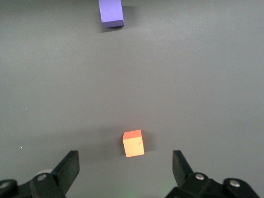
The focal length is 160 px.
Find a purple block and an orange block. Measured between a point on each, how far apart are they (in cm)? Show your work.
Purple block: pixel (111, 13), depth: about 44.5 cm
Orange block: pixel (134, 144), depth: about 51.2 cm
Difference in the image plane: about 38.9 cm
Depth difference = 51.2 - 44.5 = 6.7 cm
Total distance = sqrt(difference in the image plane^2 + depth difference^2) = sqrt(38.9^2 + 6.7^2) = 39.5 cm
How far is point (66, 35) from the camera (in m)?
0.511
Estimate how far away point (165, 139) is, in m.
0.570
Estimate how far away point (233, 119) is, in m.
0.556
